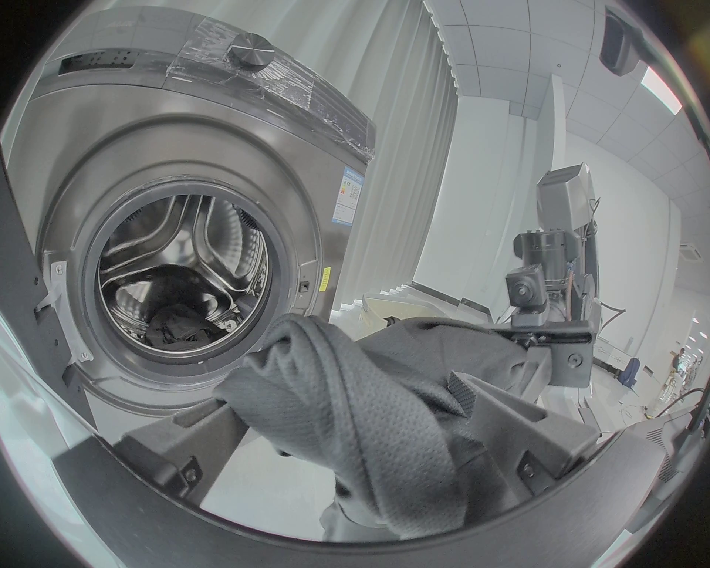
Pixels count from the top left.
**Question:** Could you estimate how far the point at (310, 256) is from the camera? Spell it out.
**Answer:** Three hundred fifty-five millimetres.

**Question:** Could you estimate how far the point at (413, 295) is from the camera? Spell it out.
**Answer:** Two thousand three hundred thirty-seven millimetres.

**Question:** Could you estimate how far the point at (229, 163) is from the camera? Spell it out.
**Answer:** One hundred eighty-seven millimetres.

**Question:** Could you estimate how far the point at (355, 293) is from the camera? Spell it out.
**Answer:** One thousand four hundred eighty-two millimetres.

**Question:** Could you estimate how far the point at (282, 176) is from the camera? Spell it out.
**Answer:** Two hundred forty-seven millimetres.

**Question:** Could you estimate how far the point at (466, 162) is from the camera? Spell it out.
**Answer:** One thousand nine hundred thirty-eight millimetres.

